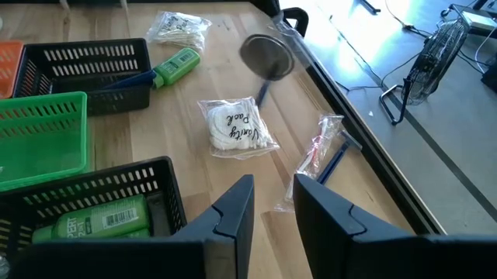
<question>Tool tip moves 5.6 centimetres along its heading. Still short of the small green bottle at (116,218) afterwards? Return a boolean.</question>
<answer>true</answer>
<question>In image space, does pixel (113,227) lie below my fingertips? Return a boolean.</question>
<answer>true</answer>
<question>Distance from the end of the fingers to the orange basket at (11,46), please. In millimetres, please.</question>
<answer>425 millimetres</answer>
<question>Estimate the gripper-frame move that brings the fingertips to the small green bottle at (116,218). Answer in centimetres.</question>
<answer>left 14.7 centimetres, down 10.5 centimetres, forward 10.8 centimetres</answer>
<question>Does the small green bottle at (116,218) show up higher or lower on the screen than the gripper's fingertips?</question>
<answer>lower</answer>
